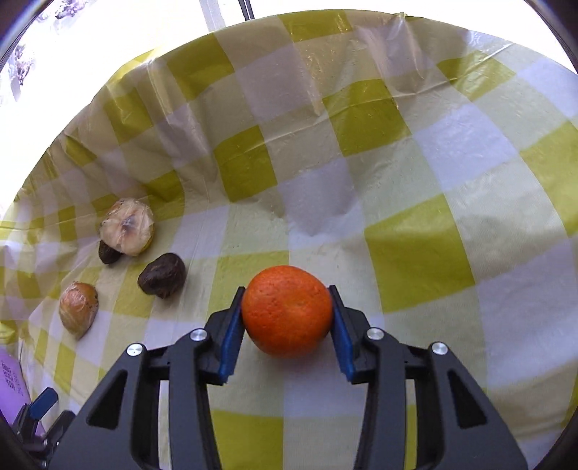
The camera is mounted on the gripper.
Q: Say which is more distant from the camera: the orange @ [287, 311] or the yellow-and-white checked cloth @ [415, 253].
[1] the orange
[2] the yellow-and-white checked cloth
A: [2]
